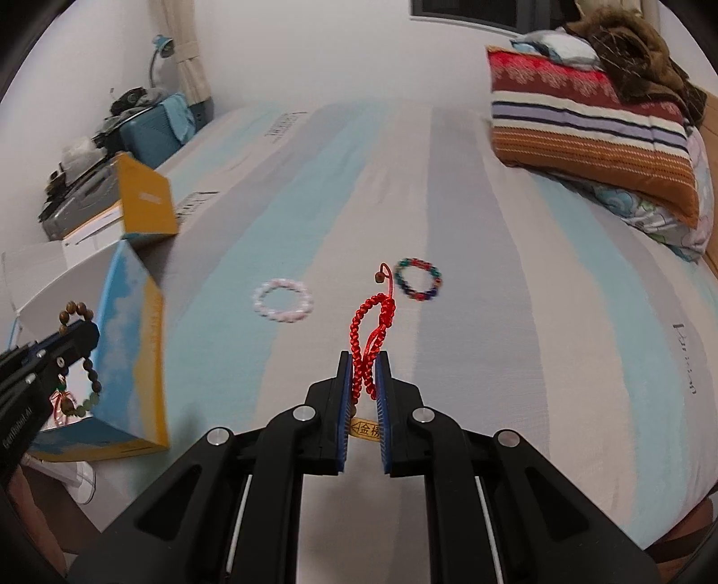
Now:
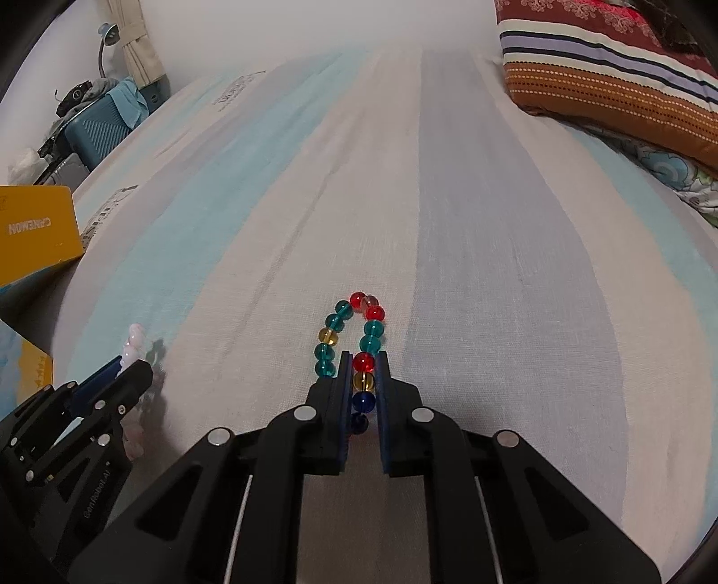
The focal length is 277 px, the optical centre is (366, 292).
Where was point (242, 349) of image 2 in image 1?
[346, 280]
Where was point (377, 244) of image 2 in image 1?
[407, 242]
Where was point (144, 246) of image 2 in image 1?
[254, 233]
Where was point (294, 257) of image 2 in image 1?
[366, 245]
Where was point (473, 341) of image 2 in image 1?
[451, 280]
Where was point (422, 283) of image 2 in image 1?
[428, 259]
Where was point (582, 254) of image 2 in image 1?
[514, 252]
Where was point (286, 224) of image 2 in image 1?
[358, 230]
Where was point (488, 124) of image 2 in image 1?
[473, 177]
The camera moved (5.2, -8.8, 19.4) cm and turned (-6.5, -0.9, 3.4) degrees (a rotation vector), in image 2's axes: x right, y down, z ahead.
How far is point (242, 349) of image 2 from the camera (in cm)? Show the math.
Same point in image 1: (346, 280)
Lens distortion: too large to triangulate
Estimated depth ≈ 15.0 cm
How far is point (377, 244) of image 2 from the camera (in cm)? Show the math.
Same point in image 1: (407, 242)
Lens distortion: small
Corrected for the turn = (407, 242) rotated by (6.5, 0.9, -3.4) degrees = (409, 206)
Shift in y = 206 - 244 = -38 px
Pixels from centre = 206 - 292 = -86 px
Depth = (focal length * move down - pixels from centre * move ahead) / shift = (277 * (-8.8) - (-86) * 19.4) / (-38) = (-2437.6 - (-1668.4)) / (-38) = -769.2 / (-38) = 20.2 cm
